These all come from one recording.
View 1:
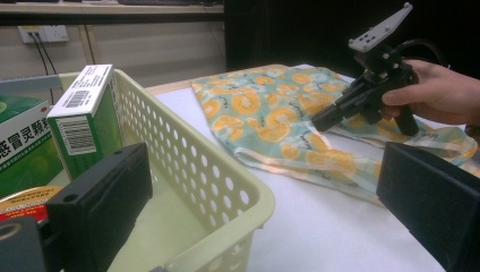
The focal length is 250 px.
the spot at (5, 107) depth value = 0.209 metres
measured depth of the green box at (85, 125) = 0.181 metres
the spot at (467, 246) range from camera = 0.061 metres
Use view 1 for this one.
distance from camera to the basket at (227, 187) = 0.162 metres
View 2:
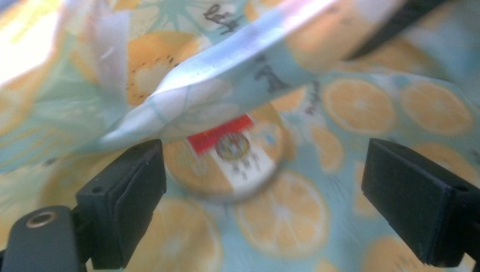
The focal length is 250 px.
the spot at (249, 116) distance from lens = 0.167 metres
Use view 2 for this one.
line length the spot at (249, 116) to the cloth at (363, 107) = 0.084 metres
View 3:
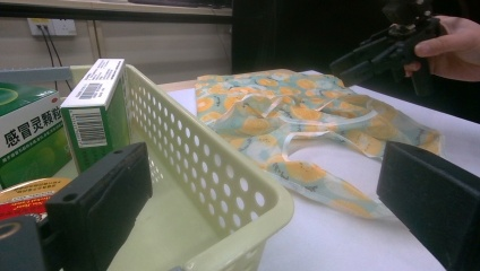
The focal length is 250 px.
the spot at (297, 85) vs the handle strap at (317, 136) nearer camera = The handle strap at (317, 136)
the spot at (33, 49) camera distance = 1.118 metres
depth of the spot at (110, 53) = 1.361 metres
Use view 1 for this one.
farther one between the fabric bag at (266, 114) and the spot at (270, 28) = The spot at (270, 28)
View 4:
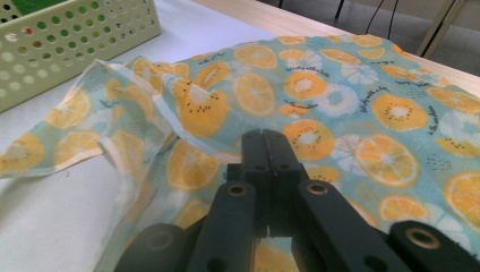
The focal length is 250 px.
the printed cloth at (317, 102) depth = 0.249 metres
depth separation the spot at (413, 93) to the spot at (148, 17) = 0.089 metres
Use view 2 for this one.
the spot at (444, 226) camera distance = 0.064 metres
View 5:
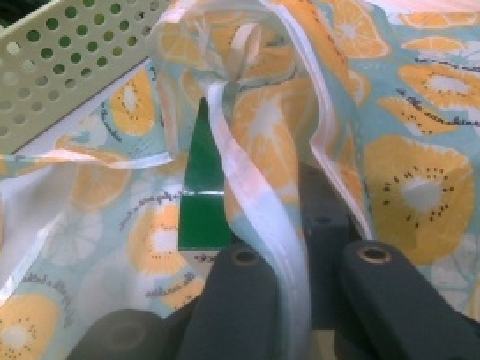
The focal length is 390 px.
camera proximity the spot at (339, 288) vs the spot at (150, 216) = The spot at (339, 288)
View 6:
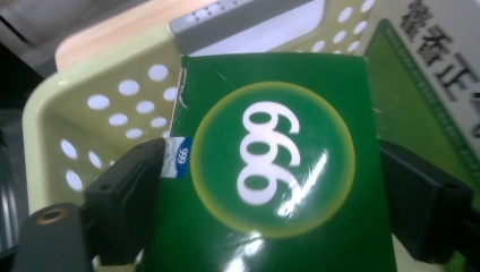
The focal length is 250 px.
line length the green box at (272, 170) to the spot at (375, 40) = 0.116 metres
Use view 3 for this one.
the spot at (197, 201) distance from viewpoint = 0.215 metres
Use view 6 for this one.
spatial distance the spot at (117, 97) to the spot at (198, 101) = 0.054 metres
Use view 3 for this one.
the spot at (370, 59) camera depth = 0.355 metres
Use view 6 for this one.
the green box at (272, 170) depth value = 0.070 metres
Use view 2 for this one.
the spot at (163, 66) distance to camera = 0.192 metres
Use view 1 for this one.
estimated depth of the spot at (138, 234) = 0.201 metres
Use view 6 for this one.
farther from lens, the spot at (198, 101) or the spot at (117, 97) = The spot at (117, 97)
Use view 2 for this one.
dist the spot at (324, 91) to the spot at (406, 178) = 0.120 metres
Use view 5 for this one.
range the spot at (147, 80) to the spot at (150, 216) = 0.086 metres
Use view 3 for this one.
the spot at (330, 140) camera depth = 0.358 metres
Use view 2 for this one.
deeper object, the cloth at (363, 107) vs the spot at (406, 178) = The cloth at (363, 107)
